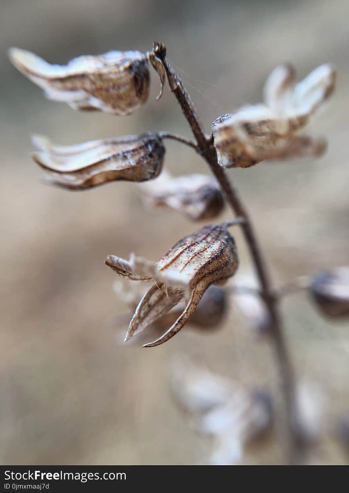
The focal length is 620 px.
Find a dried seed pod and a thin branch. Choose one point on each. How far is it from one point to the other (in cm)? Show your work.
Dried seed pod: pixel (90, 79), depth ~ 3.9 cm
Thin branch: pixel (251, 243), depth ~ 4.7 cm
Gap in the image plane ~ 1.5 cm
Depth gap = 4.7 - 3.9 = 0.8 cm
Distance = sqrt(gap in the image plane**2 + depth gap**2) = sqrt(1.5**2 + 0.8**2) = 1.7 cm
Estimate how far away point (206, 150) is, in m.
0.04
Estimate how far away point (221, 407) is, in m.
0.06
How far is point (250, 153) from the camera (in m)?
0.03
